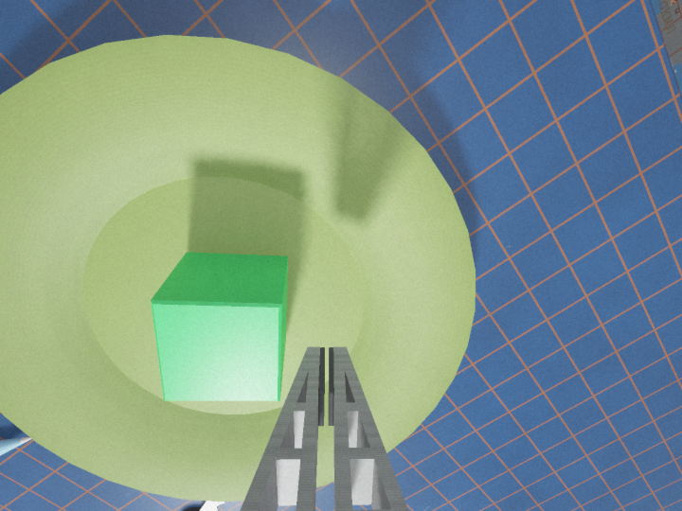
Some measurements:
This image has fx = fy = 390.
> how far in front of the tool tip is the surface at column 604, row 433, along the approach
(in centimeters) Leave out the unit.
5.3
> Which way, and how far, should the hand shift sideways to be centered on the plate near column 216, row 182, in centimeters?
left: 3.6
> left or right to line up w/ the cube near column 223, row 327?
left
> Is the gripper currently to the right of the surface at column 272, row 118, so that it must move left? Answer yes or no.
yes
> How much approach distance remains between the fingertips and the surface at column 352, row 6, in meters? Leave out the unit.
0.035
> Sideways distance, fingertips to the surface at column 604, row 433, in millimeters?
right: 136
